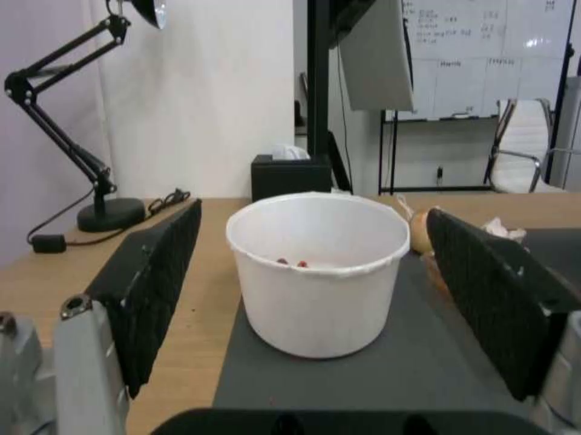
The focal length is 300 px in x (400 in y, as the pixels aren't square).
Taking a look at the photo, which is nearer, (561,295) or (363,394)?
(561,295)

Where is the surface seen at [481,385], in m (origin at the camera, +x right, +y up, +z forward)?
(0.189, -0.124, 0.286)

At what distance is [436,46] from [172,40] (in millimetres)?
2605

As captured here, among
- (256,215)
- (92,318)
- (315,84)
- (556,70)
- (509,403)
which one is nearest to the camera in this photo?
(92,318)

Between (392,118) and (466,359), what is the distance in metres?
2.573

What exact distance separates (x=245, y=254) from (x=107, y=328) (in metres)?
0.229

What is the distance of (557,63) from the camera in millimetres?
2695

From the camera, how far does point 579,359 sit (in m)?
0.065

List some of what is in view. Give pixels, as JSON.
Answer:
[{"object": "white bowl", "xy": [317, 265]}]

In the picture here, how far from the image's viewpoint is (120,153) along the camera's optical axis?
32.79 inches

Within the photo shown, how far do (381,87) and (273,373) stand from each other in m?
1.751

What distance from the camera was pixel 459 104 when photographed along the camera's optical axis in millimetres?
2724

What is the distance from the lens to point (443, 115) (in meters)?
2.736

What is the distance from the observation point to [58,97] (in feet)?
2.533

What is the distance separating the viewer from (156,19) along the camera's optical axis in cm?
61.2

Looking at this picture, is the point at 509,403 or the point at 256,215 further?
the point at 256,215

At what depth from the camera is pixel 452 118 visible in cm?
274.6

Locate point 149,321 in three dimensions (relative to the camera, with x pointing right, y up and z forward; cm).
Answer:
(-4.2, -2.3, 8.7)
